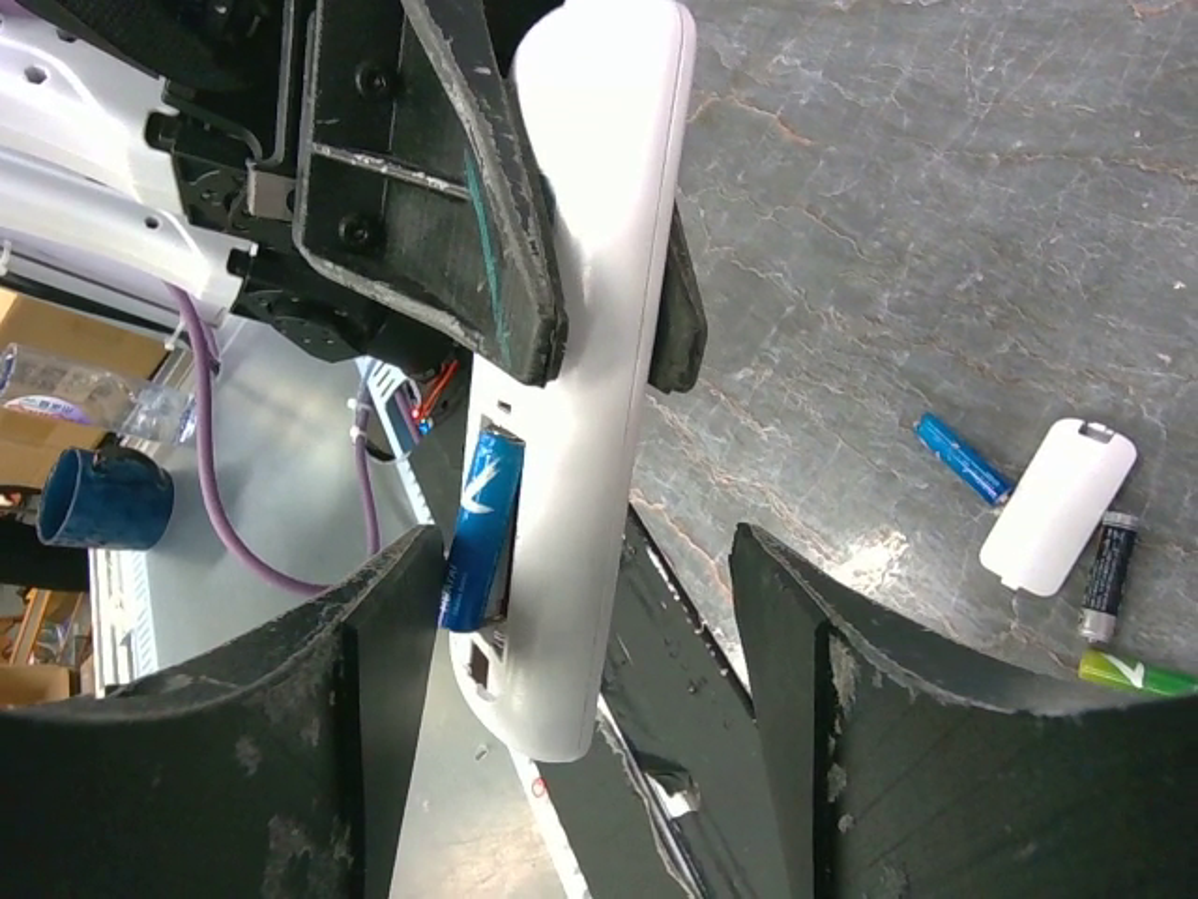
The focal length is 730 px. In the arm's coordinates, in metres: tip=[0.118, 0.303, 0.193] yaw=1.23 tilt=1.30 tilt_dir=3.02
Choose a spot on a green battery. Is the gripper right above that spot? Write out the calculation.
Green battery: pixel (1105, 669)
Spot straight below the gripper: (584, 540)
Error right in the image ≈ 0.073 m
Error up in the image ≈ -0.023 m
Image right, in the arm's axes = (cos(yaw), sin(yaw)) = (cos(1.23), sin(1.23)) = (0.334, 0.942)
Image up, in the arm's axes = (-sin(yaw), cos(yaw)) = (-0.942, 0.334)
Move = error right · image right + error up · image up = 0.073 · (0.334, 0.942) + (-0.023) · (-0.942, 0.334) = (0.046, 0.061) m
Goal = tip + move = (0.118, 0.303) + (0.046, 0.061) = (0.164, 0.364) m
Distance to move = √(0.046² + 0.061²) = 0.076 m
Lined up (within 0.02 m)? 0.076 ≥ 0.02, so no
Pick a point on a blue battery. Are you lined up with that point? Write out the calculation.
Blue battery: pixel (933, 431)
Spot straight below the gripper: (584, 540)
Error right in the image ≈ 0.035 m
Error up in the image ≈ 0.066 m
Image right, in the arm's axes = (cos(yaw), sin(yaw)) = (cos(1.23), sin(1.23)) = (0.334, 0.942)
Image up, in the arm's axes = (-sin(yaw), cos(yaw)) = (-0.942, 0.334)
Move = error right · image right + error up · image up = 0.035 · (0.334, 0.942) + 0.066 · (-0.942, 0.334) = (-0.050, 0.055) m
Goal = tip + move = (0.118, 0.303) + (-0.050, 0.055) = (0.068, 0.358) m
Distance to move = √((-0.050)² + 0.055²) = 0.074 m
Lined up (within 0.02 m)? 0.074 ≥ 0.02, so no
